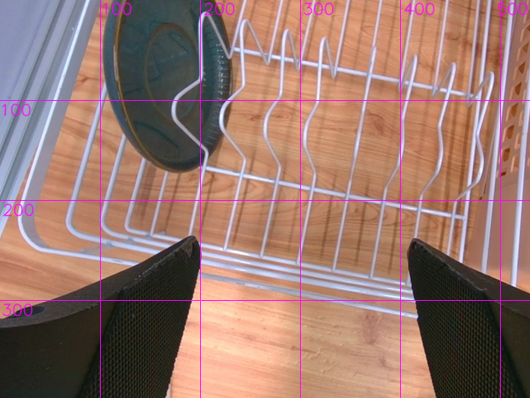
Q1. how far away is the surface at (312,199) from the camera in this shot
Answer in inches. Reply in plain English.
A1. 12.4 inches or so.

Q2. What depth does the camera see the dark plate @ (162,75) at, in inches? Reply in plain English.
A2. Depth: 10.5 inches.

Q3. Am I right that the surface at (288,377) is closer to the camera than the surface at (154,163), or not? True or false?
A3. False

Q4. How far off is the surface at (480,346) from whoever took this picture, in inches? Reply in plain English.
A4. 3.2 inches from the camera.

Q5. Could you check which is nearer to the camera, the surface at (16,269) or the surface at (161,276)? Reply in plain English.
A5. Going with the surface at (161,276).

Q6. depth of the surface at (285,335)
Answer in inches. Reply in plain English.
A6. Looks like 11.8 inches.

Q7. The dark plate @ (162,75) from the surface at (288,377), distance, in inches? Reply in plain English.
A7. About 10.1 inches.

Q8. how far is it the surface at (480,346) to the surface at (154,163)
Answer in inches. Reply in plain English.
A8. My estimate is 8.6 inches.

